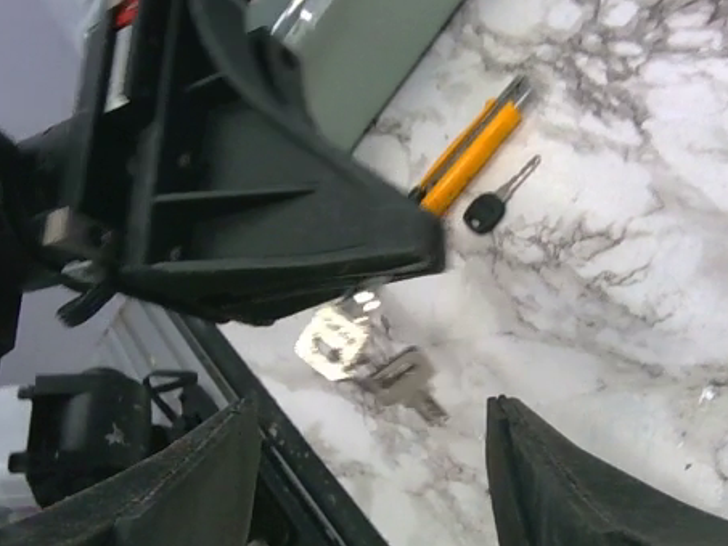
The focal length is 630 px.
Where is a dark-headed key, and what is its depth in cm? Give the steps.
Location: (492, 204)
Endpoints: (471, 227), (540, 158)
Span in pixels = √((540 - 471)² + (227 - 158)²) = 98 px
Physical span ≈ 6.3 cm
Depth = focal length × physical span / span in pixels = 630 × 6.3 / 98 = 40.5 cm
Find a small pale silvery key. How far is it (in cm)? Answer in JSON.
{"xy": [404, 376], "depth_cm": 41.6}
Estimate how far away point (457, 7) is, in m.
0.511
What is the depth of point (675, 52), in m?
0.374
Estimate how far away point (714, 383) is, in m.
0.298
